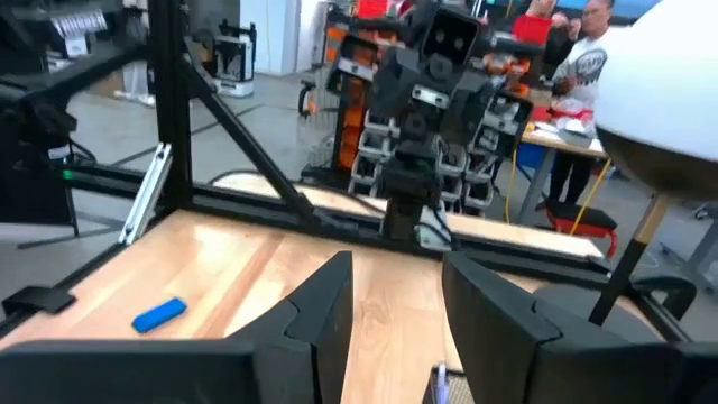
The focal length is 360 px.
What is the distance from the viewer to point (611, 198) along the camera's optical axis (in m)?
3.414

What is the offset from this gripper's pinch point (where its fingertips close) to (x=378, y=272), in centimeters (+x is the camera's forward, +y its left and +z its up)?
(40.0, -1.5, -7.8)

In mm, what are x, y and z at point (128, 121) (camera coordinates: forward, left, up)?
(3425, 2211, 775)

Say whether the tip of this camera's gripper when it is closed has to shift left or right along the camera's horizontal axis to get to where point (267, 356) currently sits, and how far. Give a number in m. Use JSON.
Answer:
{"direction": "left", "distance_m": 0.020}

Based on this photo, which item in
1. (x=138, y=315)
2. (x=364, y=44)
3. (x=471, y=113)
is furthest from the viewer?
(x=138, y=315)

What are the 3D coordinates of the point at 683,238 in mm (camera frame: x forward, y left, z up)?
(2774, -2494, -272)

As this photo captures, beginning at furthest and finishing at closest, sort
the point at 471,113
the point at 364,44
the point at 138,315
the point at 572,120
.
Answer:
the point at 572,120, the point at 138,315, the point at 364,44, the point at 471,113

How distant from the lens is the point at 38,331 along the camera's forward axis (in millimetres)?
342

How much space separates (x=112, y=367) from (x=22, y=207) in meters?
2.147

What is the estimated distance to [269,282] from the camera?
17.95 inches

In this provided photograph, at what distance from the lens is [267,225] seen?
0.572m

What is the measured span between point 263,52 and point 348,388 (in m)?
5.464

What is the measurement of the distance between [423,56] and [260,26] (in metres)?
5.352

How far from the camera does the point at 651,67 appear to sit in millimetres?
305

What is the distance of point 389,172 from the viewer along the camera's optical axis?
51.0cm

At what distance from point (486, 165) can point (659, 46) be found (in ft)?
5.980

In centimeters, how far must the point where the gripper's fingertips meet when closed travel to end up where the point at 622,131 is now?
32.8

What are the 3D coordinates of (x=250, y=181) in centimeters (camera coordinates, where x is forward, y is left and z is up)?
(69.6, 21.1, 4.2)

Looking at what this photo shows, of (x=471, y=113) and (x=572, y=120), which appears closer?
(x=471, y=113)

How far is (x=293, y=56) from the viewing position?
5156mm

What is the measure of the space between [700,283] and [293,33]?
502.2 centimetres

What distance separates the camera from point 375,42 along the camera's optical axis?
0.317 meters

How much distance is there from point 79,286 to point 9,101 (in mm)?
329

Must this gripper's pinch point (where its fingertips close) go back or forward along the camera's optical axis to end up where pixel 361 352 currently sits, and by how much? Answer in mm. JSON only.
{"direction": "forward", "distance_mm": 269}

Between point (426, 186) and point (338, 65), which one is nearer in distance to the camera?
point (338, 65)

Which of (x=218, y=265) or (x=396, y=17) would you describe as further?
(x=396, y=17)

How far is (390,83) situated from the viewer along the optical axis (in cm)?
28.9
